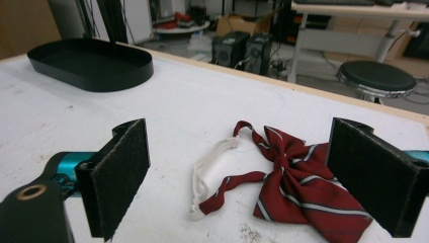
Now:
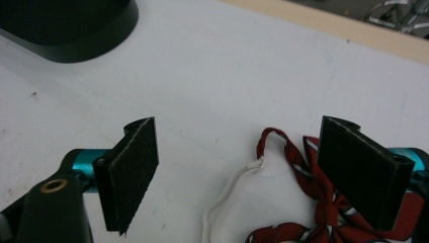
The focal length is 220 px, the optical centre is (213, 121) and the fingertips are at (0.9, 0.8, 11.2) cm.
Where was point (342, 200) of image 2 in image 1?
[291, 155]
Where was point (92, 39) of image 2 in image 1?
[122, 77]
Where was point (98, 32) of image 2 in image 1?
[127, 73]
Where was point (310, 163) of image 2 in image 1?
[268, 140]
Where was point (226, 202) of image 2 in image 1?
[210, 162]
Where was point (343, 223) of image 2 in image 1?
[291, 167]
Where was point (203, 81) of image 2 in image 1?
[197, 104]
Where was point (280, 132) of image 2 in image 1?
[248, 123]
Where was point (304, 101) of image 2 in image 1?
[265, 115]
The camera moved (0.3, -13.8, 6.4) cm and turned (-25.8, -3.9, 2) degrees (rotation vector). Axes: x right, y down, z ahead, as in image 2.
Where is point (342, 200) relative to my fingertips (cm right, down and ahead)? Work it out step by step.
In image 1: (291, 155)
Lens distortion: small
With the camera's turn undone = (291, 155) rotated by (25.8, 3.9, -2) degrees = (311, 50)
Disparity in y = 50 - 200 = -150 px
Pixels from centre = 50 - 121 = -71 px
Depth = (focal length * move down - pixels from centre * move ahead) / disparity = (220 * (-13.8) - (-71) * 6.4) / (-150) = (-3036 - (-454.4)) / (-150) = -2581.6 / (-150) = 17.2 cm
Right of the camera = (x - centre x) * depth / focal length = (342 - 213) * 17.2 / 220 = 10.1 cm
Down from the camera = (y - centre y) * depth / focal length = (200 - 121) * 17.2 / 220 = 6.2 cm
From the fingertips = (right, down, depth) - fingertips = (10.1, 6.2, 17.2) - (0.9, 0.8, 11.2) = (9.2, 5.4, 6.0) cm
Between the fingers? no
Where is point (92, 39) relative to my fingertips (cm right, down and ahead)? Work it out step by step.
In image 1: (122, 77)
Lens distortion: small
With the camera's turn undone = (122, 77) rotated by (25.8, 3.9, -2) degrees = (118, -38)
Disparity in y = -38 - 39 = -77 px
Pixels from centre = -38 - 121 = -159 px
Depth = (focal length * move down - pixels from centre * move ahead) / disparity = (220 * (-13.8) - (-159) * 6.4) / (-77) = (-3036 - (-1017.6)) / (-77) = -2018.4 / (-77) = 26.2 cm
Right of the camera ~ -14.6 cm
Down from the camera ~ -9.8 cm
From the fingertips = (right, down, depth) - fingertips = (-14.6, -9.8, 26.2) - (0.9, 0.8, 11.2) = (-15.5, -10.6, 15.0) cm
Between the fingers? no
